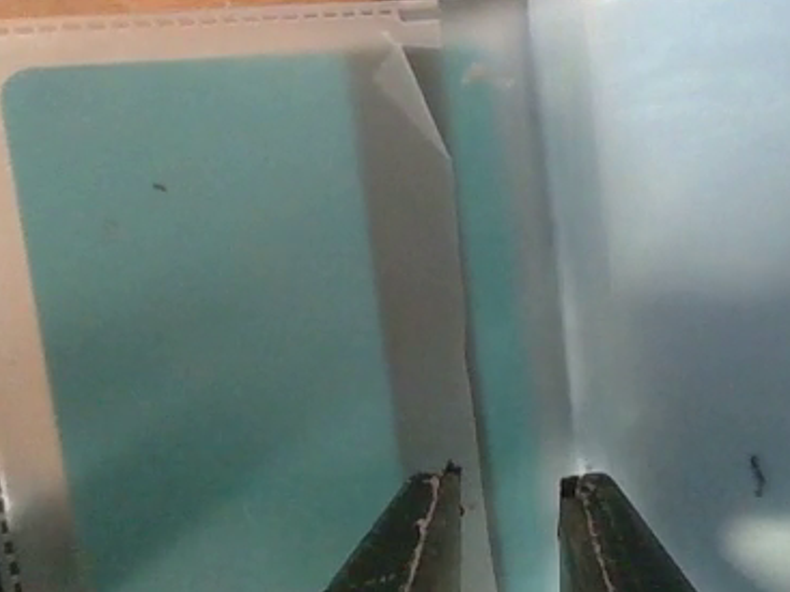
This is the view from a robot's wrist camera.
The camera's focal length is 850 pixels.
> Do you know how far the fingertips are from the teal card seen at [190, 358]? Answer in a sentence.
The teal card seen at [190, 358] lies roughly 39 mm from the fingertips.
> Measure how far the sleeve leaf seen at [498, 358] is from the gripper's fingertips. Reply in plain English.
Distance from the fingertips to the sleeve leaf seen at [498, 358]: 19 mm.
